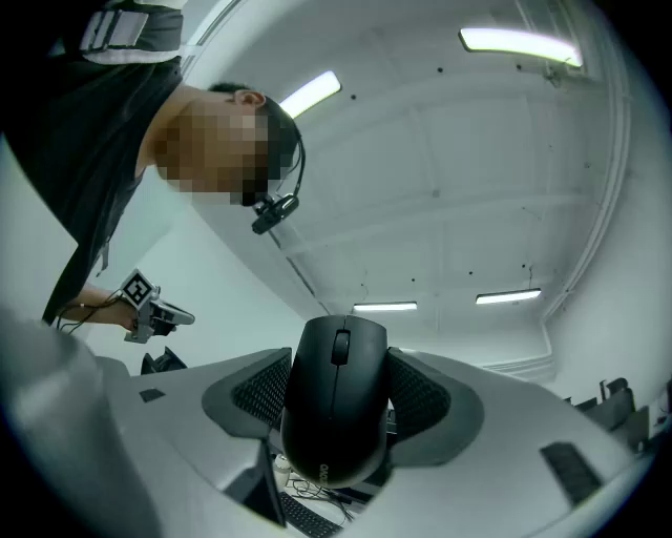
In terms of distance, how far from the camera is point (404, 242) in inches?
98.07

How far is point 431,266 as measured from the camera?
2.63 metres

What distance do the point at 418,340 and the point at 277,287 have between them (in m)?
3.41

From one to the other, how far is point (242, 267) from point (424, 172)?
3.04m

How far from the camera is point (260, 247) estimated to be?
2.81 meters

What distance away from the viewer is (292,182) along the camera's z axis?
7.512ft

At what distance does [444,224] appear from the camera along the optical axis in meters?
2.07

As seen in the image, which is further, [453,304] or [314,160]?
[453,304]

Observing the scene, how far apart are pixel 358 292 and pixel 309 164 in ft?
9.22

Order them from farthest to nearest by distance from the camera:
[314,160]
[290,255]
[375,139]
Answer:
[290,255] → [314,160] → [375,139]

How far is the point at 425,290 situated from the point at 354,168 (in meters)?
2.54

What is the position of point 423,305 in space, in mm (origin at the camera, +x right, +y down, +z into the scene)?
(1925, 816, 3315)

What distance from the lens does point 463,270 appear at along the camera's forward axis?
2466mm

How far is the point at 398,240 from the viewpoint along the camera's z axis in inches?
98.45

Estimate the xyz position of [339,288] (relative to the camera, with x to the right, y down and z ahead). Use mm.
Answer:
(18, 463, 3823)

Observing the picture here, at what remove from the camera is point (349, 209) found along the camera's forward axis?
2.40m

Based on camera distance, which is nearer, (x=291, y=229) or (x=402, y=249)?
(x=402, y=249)

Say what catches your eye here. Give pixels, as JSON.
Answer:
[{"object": "black mouse", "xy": [333, 420]}]
